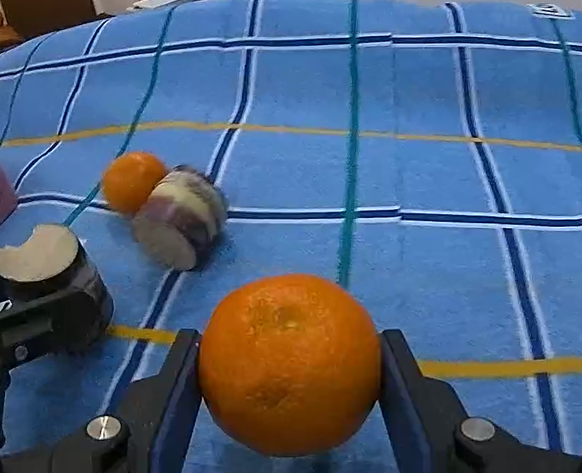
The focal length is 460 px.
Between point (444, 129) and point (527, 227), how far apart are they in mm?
98

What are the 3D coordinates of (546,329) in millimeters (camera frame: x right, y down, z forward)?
(98, 36, 152)

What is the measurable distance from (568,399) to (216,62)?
30.6cm

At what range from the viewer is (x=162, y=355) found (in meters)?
0.169

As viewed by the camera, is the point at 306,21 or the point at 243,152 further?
the point at 306,21

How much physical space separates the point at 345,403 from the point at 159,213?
0.125 meters

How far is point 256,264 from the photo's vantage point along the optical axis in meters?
0.200

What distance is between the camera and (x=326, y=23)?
11.93 inches

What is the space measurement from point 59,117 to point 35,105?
40mm

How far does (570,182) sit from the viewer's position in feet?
0.706

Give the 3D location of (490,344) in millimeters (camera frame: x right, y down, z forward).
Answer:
(73, 40, 153)

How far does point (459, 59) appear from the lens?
27.2 centimetres

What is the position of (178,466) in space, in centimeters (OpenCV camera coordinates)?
(-2.3, 4.8, 8.3)

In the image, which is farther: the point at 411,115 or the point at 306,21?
the point at 306,21

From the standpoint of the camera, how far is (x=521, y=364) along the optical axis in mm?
144

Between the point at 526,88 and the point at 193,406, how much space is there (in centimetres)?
27.7

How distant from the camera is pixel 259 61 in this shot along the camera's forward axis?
12.23 inches

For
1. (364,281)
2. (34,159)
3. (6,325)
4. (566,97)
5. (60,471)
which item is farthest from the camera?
(34,159)

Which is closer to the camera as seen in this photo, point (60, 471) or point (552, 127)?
point (60, 471)

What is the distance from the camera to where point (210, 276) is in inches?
7.81

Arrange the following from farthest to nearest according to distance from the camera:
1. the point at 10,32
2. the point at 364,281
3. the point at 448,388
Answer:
the point at 10,32
the point at 364,281
the point at 448,388

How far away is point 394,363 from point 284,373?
0.025 m

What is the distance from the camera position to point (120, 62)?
1.109 ft
